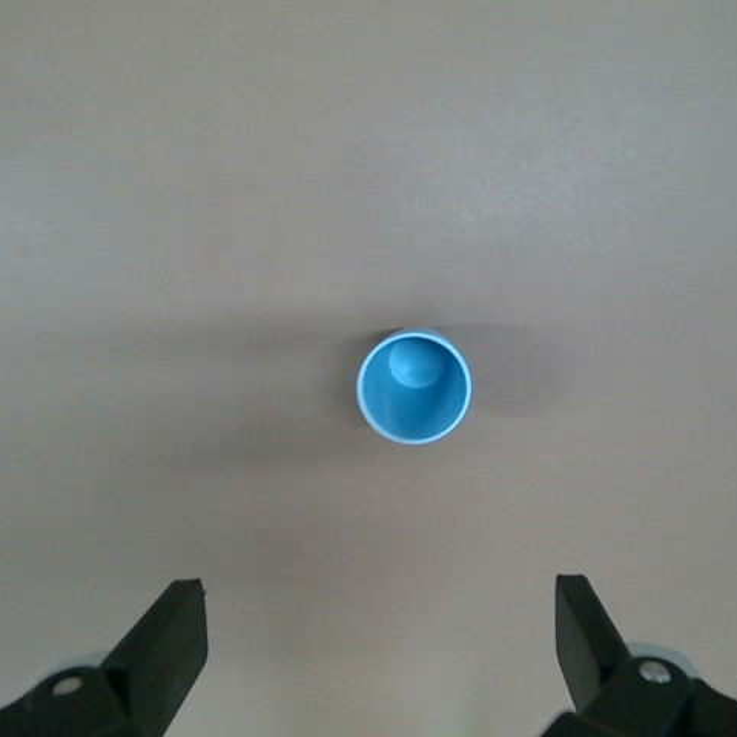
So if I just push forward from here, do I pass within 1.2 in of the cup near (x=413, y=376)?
yes

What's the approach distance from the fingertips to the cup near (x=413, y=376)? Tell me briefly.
About 13.4 in.

